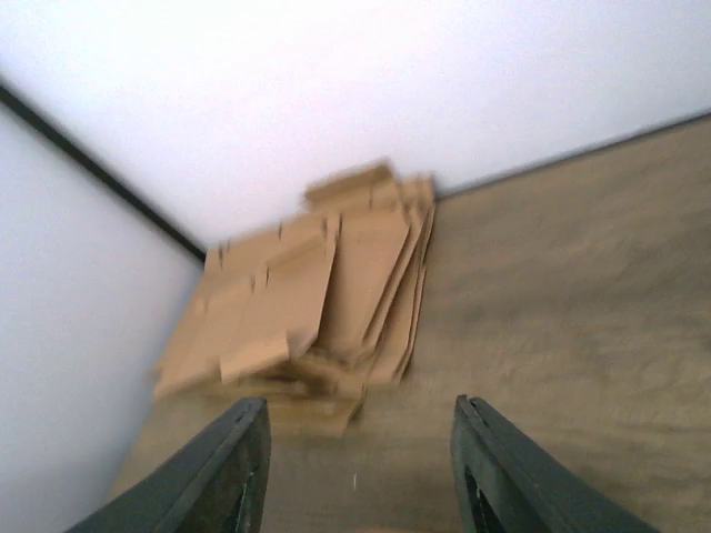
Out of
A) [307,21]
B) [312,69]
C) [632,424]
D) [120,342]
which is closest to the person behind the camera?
[632,424]

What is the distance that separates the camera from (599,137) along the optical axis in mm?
609

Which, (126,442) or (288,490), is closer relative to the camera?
(288,490)

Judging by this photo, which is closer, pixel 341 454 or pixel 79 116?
pixel 341 454

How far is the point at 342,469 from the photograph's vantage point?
511 millimetres

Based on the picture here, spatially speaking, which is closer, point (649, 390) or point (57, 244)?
point (649, 390)

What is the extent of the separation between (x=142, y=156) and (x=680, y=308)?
34.68 inches

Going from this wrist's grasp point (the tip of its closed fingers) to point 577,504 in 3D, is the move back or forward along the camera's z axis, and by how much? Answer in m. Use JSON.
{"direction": "back", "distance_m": 0.041}

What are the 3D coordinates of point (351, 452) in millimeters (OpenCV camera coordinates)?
(-2, 223, 518)

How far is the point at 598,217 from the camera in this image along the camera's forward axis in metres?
0.522

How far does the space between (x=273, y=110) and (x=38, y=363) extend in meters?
0.596

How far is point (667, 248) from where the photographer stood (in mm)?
452

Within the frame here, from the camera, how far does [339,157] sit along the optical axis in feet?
2.436

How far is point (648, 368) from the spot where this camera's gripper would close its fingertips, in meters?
0.407

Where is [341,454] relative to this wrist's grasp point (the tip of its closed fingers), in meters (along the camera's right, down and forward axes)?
(-0.016, 0.194, 0.429)

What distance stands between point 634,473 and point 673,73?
18.48 inches

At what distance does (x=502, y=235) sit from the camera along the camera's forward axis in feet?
1.940

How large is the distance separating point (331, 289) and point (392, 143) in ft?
0.830

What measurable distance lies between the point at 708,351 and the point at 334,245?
512mm

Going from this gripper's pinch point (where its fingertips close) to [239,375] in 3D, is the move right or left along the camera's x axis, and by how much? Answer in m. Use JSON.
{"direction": "left", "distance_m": 0.161}

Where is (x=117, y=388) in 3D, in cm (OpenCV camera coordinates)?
(-46.4, 23.9, 84.5)

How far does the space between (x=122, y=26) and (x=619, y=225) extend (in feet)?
2.388

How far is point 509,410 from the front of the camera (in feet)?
1.452

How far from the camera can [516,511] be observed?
65 mm

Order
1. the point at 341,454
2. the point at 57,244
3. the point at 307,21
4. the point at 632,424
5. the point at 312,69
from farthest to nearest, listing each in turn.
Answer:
the point at 57,244 → the point at 312,69 → the point at 307,21 → the point at 341,454 → the point at 632,424

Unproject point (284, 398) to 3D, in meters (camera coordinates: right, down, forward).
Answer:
(-0.088, 0.169, 0.557)

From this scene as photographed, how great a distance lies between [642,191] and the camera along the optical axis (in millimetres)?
509
